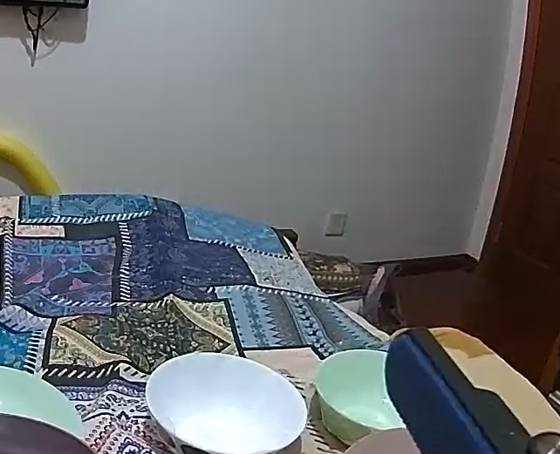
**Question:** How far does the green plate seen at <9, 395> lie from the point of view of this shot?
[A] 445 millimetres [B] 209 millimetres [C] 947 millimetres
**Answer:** A

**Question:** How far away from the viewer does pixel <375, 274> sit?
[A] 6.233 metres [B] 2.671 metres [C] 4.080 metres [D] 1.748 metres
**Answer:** D

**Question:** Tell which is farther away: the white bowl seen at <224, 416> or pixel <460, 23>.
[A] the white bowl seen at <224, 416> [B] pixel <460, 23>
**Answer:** B

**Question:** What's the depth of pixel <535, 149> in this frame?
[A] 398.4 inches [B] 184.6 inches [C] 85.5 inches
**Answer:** C

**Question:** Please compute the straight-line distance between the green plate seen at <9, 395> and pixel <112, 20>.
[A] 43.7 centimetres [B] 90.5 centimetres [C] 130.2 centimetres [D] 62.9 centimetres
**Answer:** C

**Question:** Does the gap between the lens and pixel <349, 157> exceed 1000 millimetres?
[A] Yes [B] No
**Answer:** A

